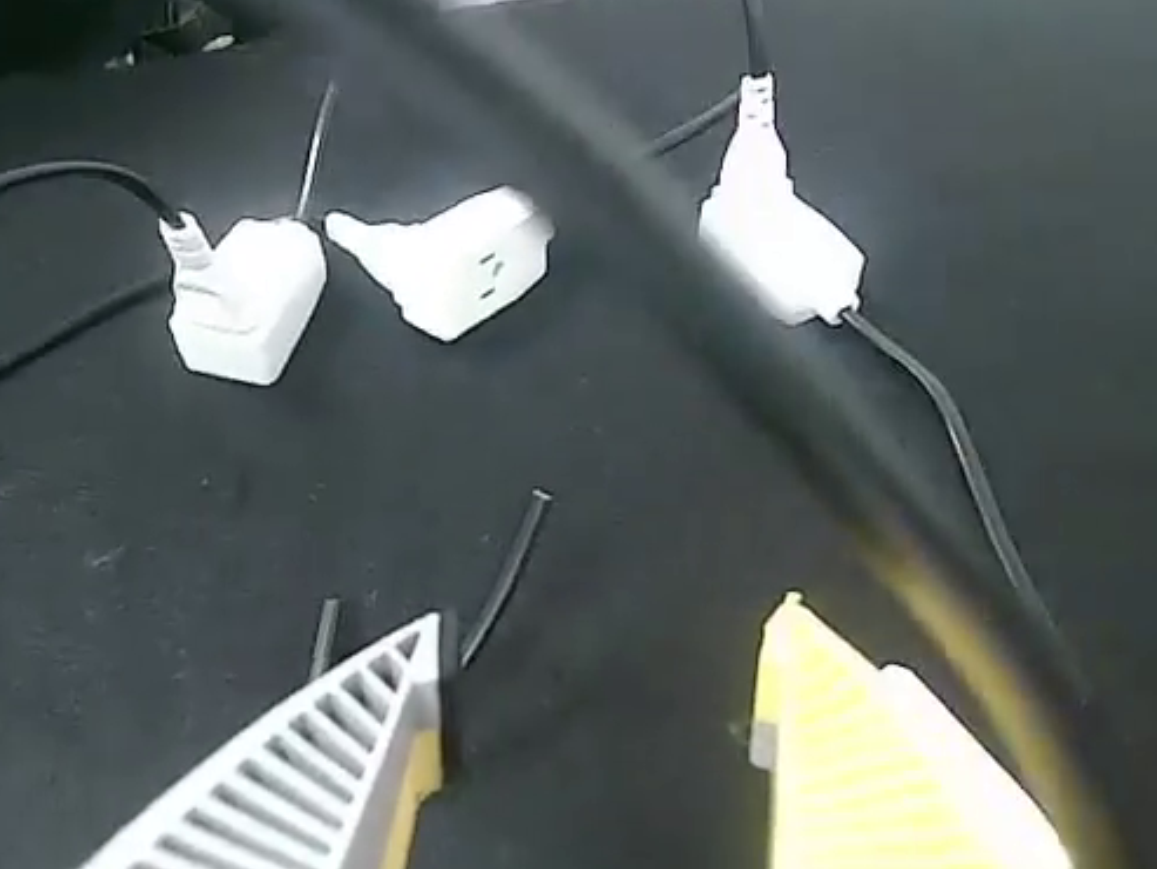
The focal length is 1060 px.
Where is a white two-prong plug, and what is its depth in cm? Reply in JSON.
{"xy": [780, 245], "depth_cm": 32.8}
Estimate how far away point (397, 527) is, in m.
0.283
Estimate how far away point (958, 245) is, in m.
0.363
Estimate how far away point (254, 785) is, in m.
0.095
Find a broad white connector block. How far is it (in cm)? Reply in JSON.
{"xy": [451, 268], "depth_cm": 31.1}
